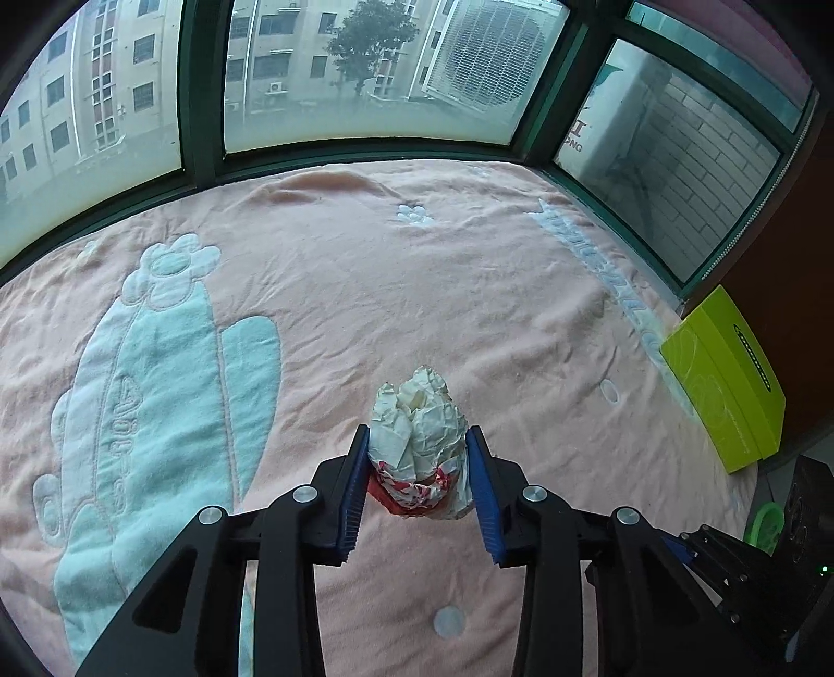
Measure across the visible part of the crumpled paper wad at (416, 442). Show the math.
Physical size ≈ 3.3 cm
Endpoints: (370, 442), (465, 442)
Apparent size = 465 − 370 = 95 px
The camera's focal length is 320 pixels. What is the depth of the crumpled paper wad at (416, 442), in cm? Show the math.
Distance from the camera = focal length × physical size / apparent size = 320 × 3.3 / 95 = 11.1 cm
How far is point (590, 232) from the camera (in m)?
0.450
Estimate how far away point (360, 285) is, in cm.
25.1
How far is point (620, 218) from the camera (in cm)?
51.9
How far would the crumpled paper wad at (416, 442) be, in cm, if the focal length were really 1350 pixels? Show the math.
Distance from the camera = focal length × physical size / apparent size = 1350 × 3.3 / 95 = 46.9 cm
